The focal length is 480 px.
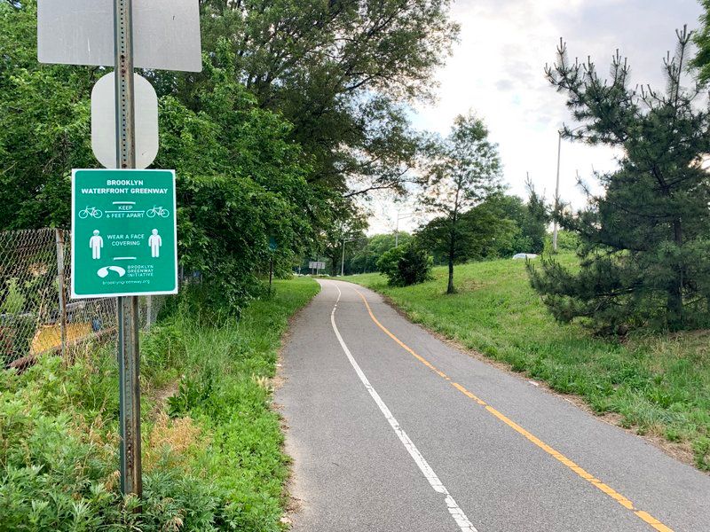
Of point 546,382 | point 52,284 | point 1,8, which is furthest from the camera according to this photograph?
point 1,8

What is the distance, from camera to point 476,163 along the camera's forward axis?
27.3 meters

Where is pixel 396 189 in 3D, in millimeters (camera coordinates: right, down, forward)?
(2085, -3879, 24109)

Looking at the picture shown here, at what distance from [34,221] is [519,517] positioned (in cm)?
1039

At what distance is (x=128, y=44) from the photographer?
9.48ft

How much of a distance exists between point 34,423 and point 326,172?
18.9 metres

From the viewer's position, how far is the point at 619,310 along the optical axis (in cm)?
1184

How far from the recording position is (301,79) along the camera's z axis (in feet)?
58.3

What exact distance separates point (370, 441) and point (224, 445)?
1830mm

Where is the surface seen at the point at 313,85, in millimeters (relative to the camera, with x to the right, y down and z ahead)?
(-1542, -6749, 17828)

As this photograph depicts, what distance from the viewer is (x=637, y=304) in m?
11.6

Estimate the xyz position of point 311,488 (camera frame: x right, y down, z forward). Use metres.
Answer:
(-0.42, 2.14, 4.59)

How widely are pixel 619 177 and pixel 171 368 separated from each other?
36.2ft

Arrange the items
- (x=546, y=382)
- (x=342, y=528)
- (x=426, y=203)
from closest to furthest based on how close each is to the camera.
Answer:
1. (x=342, y=528)
2. (x=546, y=382)
3. (x=426, y=203)

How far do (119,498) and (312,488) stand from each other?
2.08m

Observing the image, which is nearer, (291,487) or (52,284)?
(291,487)

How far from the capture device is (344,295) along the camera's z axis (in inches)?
1316

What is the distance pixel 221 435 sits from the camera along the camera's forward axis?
511 cm

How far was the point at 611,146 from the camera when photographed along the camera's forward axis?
12.1m

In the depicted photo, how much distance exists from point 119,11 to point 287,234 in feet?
32.1

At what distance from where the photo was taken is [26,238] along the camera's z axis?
6.49m

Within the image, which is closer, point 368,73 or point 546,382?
point 546,382

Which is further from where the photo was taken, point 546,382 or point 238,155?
point 238,155
